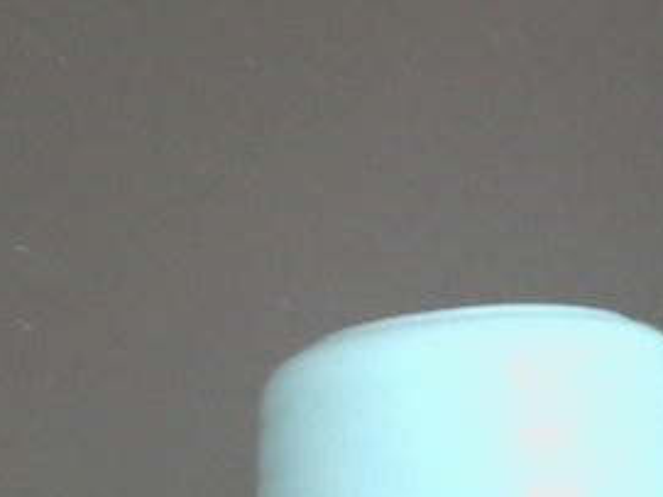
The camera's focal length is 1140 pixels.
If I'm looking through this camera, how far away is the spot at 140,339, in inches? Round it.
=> Somewhere near 13 inches.
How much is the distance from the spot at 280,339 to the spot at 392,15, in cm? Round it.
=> Straight line: 10 centimeters.
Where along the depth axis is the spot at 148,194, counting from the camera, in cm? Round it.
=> The depth is 30 centimeters.
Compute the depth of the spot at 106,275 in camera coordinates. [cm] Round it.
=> I'd say 32 centimeters.
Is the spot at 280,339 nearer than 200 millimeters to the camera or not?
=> No
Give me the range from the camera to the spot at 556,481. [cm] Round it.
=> 9 centimeters or so.
